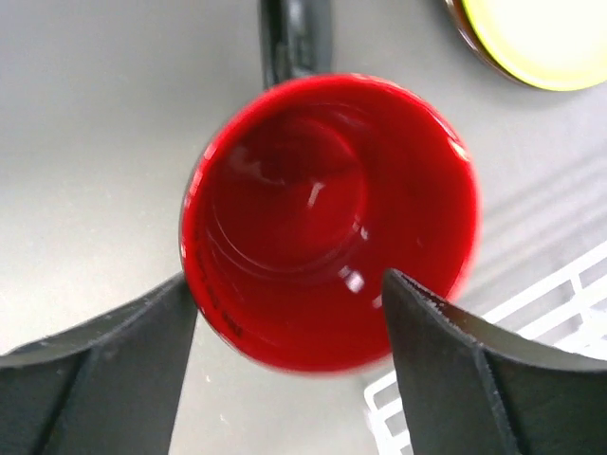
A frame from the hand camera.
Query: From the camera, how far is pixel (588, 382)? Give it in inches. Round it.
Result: 2 inches
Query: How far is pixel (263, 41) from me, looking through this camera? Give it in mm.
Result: 206 millimeters
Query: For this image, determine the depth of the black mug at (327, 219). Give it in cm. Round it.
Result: 21 centimeters
